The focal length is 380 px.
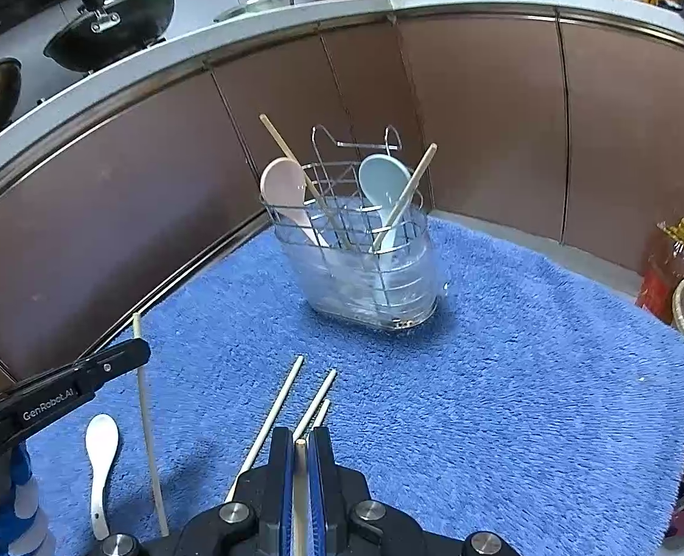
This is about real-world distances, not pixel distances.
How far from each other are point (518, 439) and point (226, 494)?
229 mm

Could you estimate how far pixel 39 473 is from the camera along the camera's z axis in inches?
10.97

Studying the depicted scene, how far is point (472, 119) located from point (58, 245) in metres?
0.995

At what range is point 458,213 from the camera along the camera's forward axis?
117.7cm

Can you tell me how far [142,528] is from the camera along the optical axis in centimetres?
22.6

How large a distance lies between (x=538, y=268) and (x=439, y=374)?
175 millimetres

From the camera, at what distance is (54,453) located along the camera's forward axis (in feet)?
0.986

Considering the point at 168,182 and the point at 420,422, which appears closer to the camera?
the point at 420,422

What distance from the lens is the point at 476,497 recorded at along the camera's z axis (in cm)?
21.0

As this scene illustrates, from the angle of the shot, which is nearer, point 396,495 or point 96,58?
point 396,495

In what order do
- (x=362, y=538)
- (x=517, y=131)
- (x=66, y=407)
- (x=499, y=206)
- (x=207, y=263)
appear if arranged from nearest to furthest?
(x=362, y=538) < (x=66, y=407) < (x=207, y=263) < (x=517, y=131) < (x=499, y=206)

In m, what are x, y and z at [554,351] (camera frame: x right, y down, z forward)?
(0.189, 0.055, 0.288)

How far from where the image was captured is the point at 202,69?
541 millimetres

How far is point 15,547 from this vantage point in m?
0.103

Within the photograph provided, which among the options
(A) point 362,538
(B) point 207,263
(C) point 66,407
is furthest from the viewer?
(B) point 207,263

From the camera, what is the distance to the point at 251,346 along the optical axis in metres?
0.375

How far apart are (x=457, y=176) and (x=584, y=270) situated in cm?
47.1

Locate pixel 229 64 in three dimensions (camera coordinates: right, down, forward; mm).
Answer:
(-185, -394, 577)

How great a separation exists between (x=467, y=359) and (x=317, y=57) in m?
0.705

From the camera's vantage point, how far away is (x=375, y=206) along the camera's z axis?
30.8 cm

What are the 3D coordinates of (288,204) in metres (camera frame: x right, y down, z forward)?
(-0.046, -0.066, 0.327)

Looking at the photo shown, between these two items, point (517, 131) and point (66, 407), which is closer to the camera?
point (66, 407)

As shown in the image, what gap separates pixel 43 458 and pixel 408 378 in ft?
1.385
